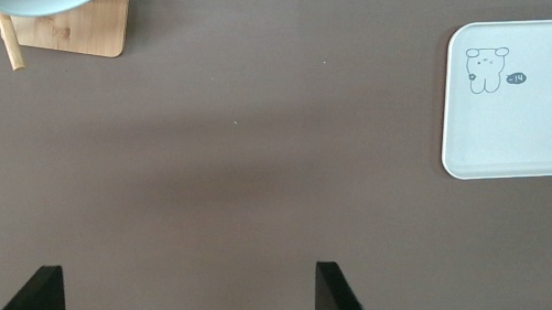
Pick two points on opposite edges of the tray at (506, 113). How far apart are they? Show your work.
True size ≈ 22.0 cm
Opposite edges: (505, 22), (505, 177)
Apparent size = 177 - 22 = 155 px
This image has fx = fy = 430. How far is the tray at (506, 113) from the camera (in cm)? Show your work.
Depth = focal length · true size / apparent size = 430 · 22.0 / 155 = 61.0 cm
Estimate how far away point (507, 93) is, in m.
0.594
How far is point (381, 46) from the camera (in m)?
0.582
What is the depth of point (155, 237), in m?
0.626
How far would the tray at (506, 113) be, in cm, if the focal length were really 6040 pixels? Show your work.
Depth = focal length · true size / apparent size = 6040 · 22.0 / 155 = 857.3 cm
